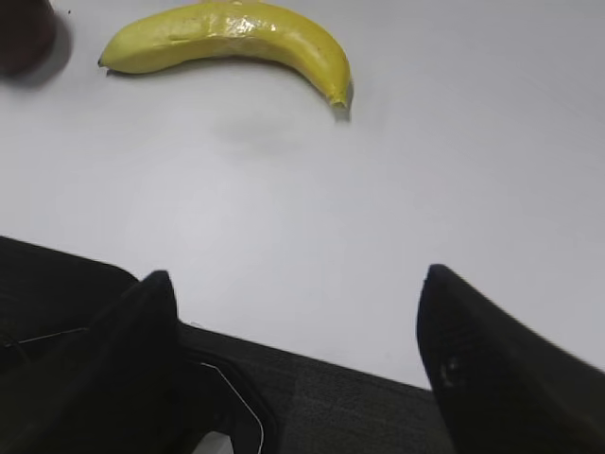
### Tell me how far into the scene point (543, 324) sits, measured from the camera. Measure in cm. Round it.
29 cm

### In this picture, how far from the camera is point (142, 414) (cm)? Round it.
10 cm

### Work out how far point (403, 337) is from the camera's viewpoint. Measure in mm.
284 mm

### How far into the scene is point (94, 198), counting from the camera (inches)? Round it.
12 in

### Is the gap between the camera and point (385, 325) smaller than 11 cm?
no

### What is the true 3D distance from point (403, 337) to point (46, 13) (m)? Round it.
0.32 m

